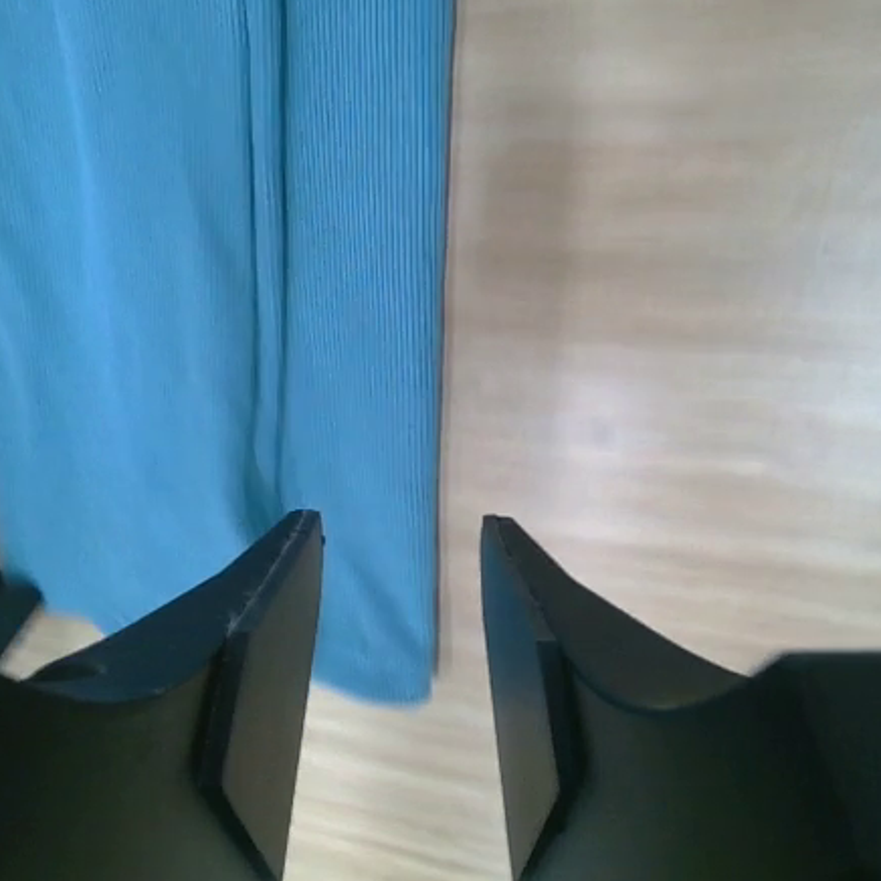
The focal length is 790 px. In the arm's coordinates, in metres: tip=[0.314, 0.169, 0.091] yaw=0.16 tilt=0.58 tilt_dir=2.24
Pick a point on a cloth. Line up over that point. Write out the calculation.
Cloth: pixel (194, 138)
Where the gripper would land: (487, 397)
Offset right in the image ≈ -0.078 m
Offset up in the image ≈ 0.066 m
Image right, in the arm's axes = (cos(yaw), sin(yaw)) = (cos(0.16), sin(0.16)) = (0.987, 0.159)
Image up, in the arm's axes = (-sin(yaw), cos(yaw)) = (-0.159, 0.987)
Move = offset right × image right + offset up × image up = -0.078 × (0.987, 0.159) + 0.066 × (-0.159, 0.987) = (-0.087, 0.053) m
Target = tip + move = (0.314, 0.169) + (-0.087, 0.053) = (0.227, 0.222) m
Distance to move = √((-0.087)² + 0.053²) = 0.102 m
Lined up to begin with (within 0.02 m)? 0.102 ≥ 0.02, so no
